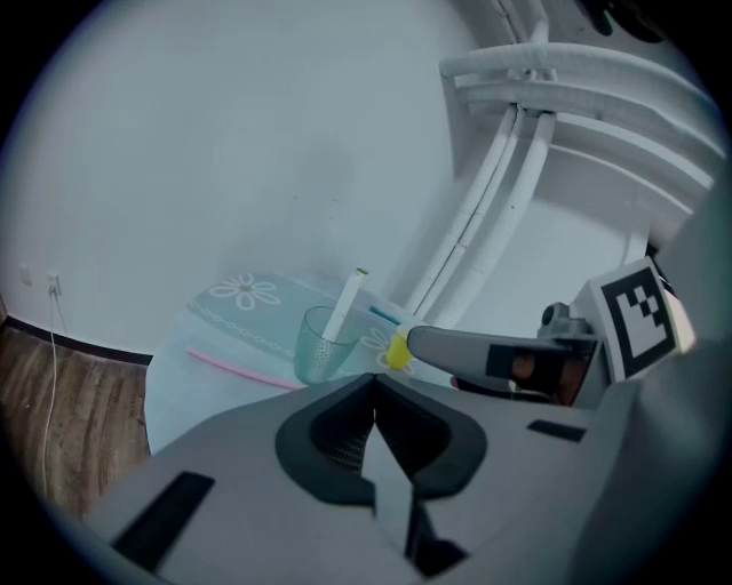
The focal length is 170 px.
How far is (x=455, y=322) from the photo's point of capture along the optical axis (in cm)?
67.5

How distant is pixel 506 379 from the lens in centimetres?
7.5

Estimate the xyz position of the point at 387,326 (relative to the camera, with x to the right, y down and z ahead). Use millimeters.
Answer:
(58, 105, 519)

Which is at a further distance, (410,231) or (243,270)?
(410,231)

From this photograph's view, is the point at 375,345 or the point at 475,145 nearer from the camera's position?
the point at 375,345

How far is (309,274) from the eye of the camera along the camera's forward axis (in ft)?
1.948

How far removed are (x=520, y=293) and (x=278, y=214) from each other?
1.054 metres

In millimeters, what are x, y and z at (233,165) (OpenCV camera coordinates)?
(-433, -411, 397)

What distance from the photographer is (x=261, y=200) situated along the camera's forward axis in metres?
0.508

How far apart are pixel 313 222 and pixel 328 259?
0.185m

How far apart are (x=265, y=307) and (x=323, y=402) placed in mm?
315

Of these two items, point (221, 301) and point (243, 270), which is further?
point (243, 270)

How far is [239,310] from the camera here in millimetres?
276

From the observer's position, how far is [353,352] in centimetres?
33.6

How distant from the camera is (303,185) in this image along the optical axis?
22.13 inches

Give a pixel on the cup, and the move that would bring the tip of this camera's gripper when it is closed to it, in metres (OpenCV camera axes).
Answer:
(321, 346), offset (-0.059, 0.007, 0.072)

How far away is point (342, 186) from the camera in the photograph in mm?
643

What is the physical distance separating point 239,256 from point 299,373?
1.864 feet
